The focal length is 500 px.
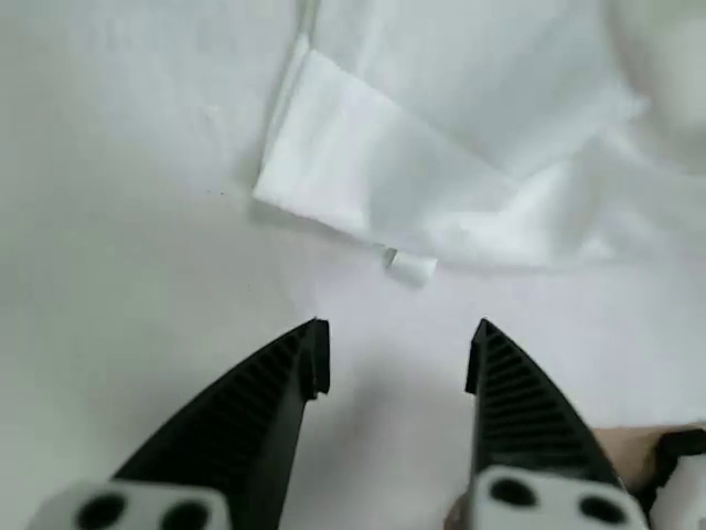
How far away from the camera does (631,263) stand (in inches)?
6.42

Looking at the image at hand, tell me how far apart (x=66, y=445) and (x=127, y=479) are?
0.16 m

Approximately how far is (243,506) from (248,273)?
0.353 feet

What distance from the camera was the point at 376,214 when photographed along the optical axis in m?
0.17

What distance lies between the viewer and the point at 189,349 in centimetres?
18.9

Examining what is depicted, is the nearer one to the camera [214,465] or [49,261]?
[214,465]

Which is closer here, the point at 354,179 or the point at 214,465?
the point at 214,465

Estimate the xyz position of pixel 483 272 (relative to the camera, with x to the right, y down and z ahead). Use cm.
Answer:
(4.8, 0.5, 16.9)

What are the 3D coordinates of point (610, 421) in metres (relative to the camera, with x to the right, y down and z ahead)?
(0.097, 0.059, 0.182)

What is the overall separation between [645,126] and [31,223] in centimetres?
20.5

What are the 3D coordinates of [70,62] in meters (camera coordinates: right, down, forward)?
(-0.086, -0.062, 0.159)

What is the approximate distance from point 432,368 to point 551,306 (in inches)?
1.81

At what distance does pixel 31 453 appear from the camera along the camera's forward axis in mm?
213

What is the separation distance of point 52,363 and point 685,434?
0.772 ft

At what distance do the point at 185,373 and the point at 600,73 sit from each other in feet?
0.57

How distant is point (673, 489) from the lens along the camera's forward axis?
0.555 ft

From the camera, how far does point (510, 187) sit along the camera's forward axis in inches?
6.27

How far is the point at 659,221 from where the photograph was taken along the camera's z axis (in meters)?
0.16

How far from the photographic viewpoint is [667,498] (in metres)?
0.17

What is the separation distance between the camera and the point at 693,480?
16.4 cm
